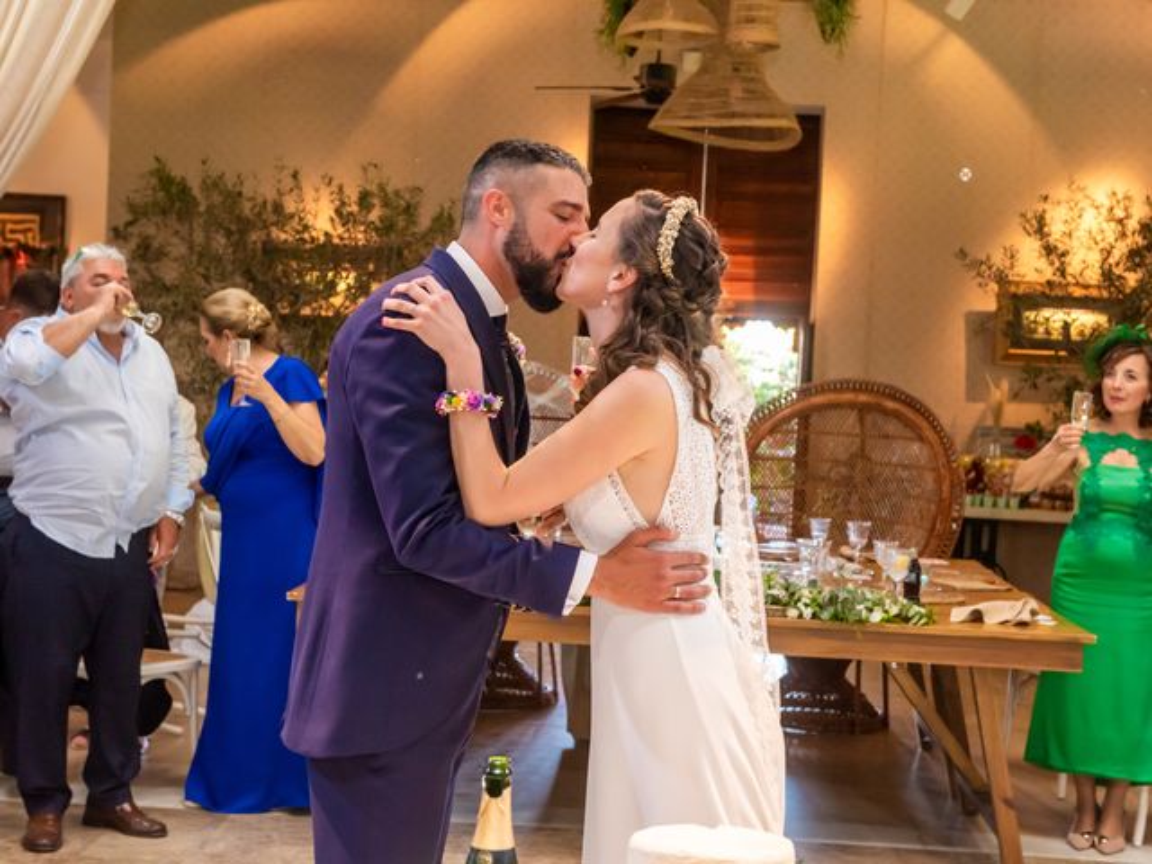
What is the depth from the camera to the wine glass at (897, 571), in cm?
479.3
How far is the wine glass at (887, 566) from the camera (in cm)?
482.0
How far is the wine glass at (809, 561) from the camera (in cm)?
492.6
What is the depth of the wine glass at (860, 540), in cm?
491.0
